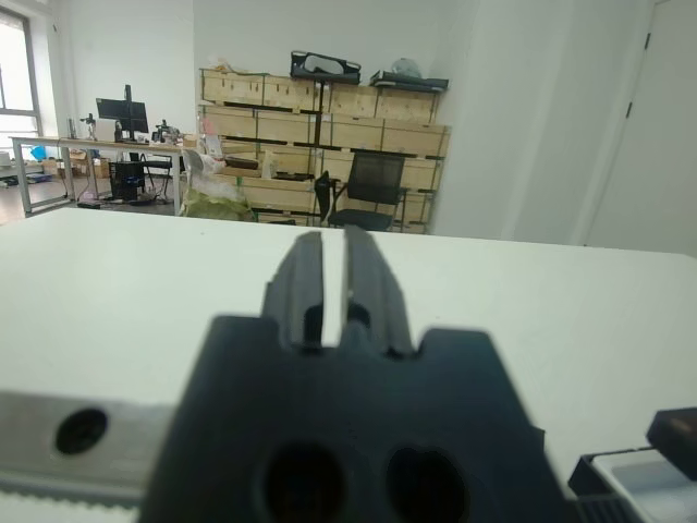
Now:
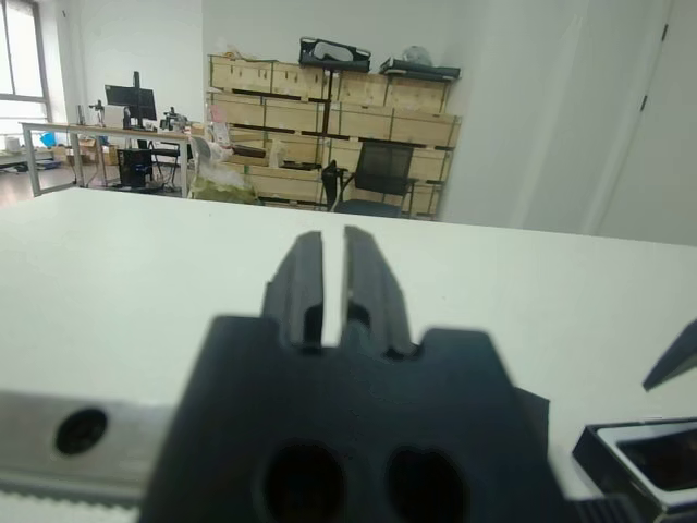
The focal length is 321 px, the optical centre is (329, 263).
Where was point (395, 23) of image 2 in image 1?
[384, 36]
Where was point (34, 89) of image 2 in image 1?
[24, 103]
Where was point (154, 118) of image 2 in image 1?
[145, 130]
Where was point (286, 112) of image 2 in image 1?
[278, 124]
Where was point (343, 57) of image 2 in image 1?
[334, 69]
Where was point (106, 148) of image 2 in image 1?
[97, 161]
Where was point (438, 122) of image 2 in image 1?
[428, 132]
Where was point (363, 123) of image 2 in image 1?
[354, 134]
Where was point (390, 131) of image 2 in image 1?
[381, 141]
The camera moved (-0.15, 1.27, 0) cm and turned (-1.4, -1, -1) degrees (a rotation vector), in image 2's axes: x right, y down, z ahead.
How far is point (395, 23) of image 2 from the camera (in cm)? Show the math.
In image 1: (384, 36)
Lens distortion: small
Corrected for the turn = (384, 36) rotated by (1.4, 1, 1) degrees = (395, 24)
Disparity in y = 24 - 23 = 1 px, too small to triangulate
Estimated depth ≈ 233.4 cm
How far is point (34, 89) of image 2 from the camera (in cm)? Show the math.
In image 1: (24, 103)
Lens distortion: too large to triangulate
Estimated depth ≈ 346.7 cm
